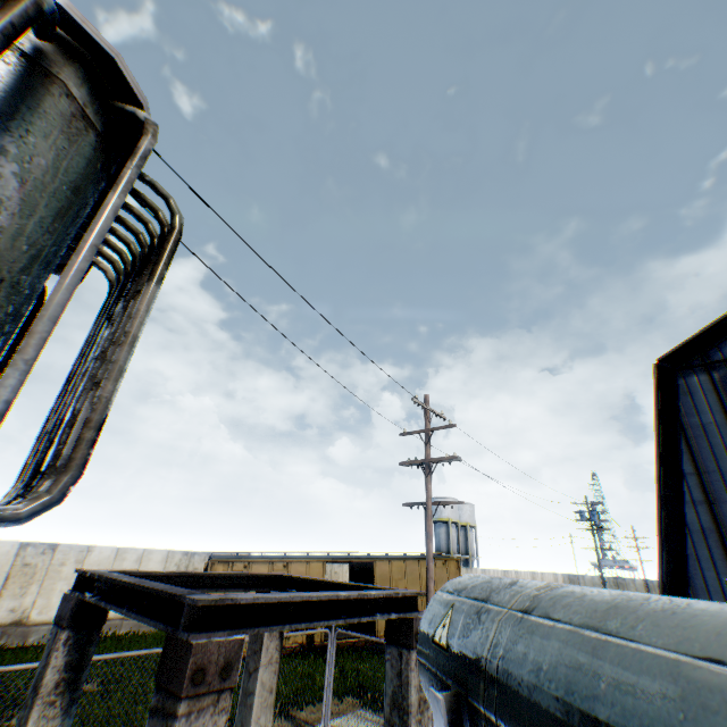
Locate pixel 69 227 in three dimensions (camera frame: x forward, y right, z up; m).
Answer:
(2.20, -1.77, 0.82)

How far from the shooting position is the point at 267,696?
168 inches

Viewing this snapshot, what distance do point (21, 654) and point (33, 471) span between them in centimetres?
1698

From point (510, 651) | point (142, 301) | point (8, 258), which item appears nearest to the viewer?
point (510, 651)

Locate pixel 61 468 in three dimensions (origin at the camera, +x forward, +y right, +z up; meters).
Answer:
(2.15, -1.79, -0.62)

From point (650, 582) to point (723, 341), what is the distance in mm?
65971

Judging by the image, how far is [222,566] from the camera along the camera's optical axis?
609 inches

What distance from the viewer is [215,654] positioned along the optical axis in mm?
2033

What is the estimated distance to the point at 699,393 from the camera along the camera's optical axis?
1339 centimetres

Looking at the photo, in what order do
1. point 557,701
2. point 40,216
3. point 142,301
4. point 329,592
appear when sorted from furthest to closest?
point 329,592 > point 142,301 > point 40,216 > point 557,701

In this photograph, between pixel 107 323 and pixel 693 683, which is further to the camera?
pixel 107 323

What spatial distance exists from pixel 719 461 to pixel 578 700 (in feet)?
53.7

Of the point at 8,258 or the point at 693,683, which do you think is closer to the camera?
the point at 693,683

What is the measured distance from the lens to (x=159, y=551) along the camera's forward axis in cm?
1873

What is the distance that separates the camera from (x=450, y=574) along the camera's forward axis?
19.4 meters

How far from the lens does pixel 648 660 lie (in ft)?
2.90

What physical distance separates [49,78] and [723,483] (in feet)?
58.6

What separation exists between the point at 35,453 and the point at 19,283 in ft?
5.61

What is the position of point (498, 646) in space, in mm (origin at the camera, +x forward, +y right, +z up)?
(1386, 513, -1080)

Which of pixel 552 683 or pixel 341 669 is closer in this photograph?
pixel 552 683

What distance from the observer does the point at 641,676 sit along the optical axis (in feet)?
2.85

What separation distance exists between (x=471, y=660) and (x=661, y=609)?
81 centimetres

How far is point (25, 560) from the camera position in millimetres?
14992
